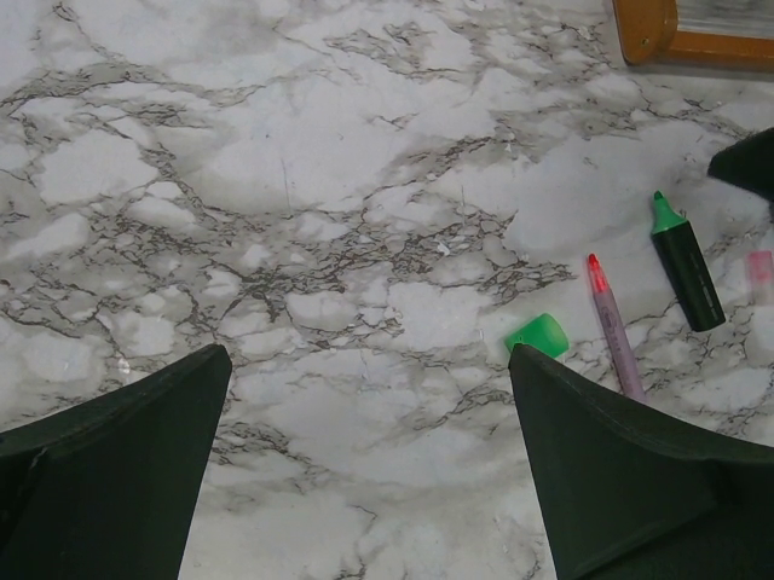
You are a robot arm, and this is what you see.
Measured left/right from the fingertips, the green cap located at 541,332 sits 9.7 centimeters to the right.
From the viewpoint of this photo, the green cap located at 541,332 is 28.5 centimeters away.
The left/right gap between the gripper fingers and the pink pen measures 15.4 centimeters to the right.
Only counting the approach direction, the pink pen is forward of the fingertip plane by 7.8 centimeters.
